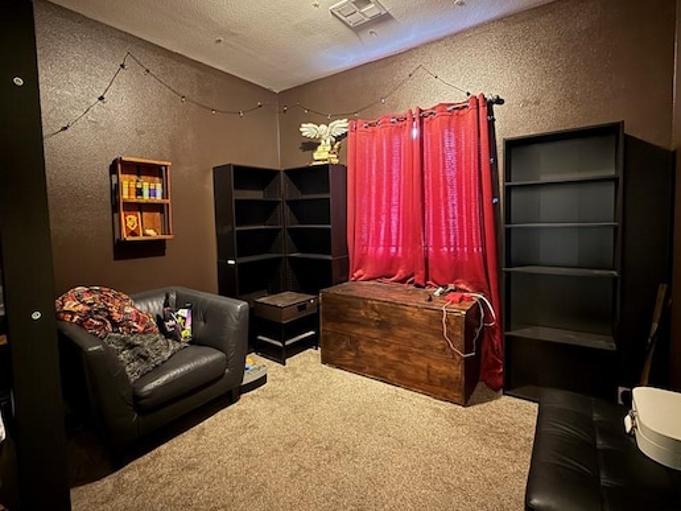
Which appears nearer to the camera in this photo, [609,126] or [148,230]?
[609,126]

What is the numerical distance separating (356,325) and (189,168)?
2008mm

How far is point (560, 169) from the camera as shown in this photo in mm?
2420

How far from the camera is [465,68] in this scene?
273cm

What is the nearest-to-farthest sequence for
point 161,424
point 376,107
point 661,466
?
point 661,466, point 161,424, point 376,107

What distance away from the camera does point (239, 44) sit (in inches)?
108

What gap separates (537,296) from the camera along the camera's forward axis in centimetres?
262

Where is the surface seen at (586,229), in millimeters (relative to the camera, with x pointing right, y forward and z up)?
(1650, 2389, 187)

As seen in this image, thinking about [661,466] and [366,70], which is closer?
[661,466]

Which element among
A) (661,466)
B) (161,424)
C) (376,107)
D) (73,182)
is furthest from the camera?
(376,107)

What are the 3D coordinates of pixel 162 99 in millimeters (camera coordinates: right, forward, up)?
(-1491, 2771, 1312)

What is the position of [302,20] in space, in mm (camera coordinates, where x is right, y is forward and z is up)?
(-281, 2455, 1745)

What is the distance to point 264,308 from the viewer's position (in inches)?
123

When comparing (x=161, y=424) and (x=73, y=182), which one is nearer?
(x=161, y=424)

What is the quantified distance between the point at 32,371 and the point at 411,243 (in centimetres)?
264

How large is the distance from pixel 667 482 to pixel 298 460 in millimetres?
1506

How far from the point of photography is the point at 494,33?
8.47ft

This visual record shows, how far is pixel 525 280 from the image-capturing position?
2.65 meters

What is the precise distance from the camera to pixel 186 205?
3029 millimetres

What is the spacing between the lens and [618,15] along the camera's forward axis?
2.19 meters

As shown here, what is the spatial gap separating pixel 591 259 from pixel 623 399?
858mm

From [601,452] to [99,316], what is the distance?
8.26ft

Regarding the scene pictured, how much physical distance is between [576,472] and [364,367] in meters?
1.64
